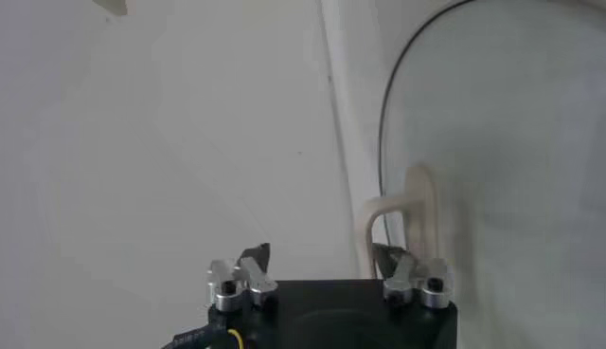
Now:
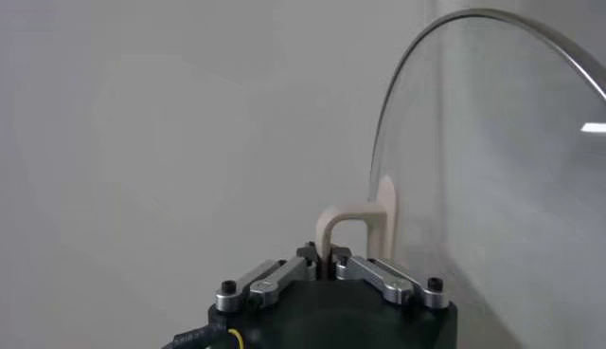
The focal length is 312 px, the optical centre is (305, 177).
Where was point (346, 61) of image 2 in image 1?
[239, 95]
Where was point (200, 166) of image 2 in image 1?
[81, 219]
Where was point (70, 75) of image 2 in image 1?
out of view
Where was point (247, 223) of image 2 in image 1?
[144, 279]
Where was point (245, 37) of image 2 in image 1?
[124, 73]
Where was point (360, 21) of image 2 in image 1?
[250, 54]
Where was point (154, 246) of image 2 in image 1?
[27, 319]
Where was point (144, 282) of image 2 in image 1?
out of view
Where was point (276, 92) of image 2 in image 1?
[164, 131]
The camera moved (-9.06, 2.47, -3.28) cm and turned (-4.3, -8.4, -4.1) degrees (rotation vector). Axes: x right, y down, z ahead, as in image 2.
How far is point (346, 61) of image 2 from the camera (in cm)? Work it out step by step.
Same point in image 1: (239, 95)
Lens distortion: small
Corrected for the turn = (239, 95) rotated by (4.3, 8.4, 4.1) degrees = (292, 68)
Parallax in x = 292 - 346 = -54 px
Pixels from centre = 292 - 305 = -13 px
Depth = (focal length * move right - pixels from centre * move ahead) / parallax = (312 * (-9.06) - (-13) * (-3.28)) / (-54) = (-2826.72 - 42.64) / (-54) = -2869.36 / (-54) = 53.1 cm
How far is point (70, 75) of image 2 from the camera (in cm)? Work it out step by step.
Same point in image 1: out of view, so can't triangulate
Depth ~ 54.4 cm
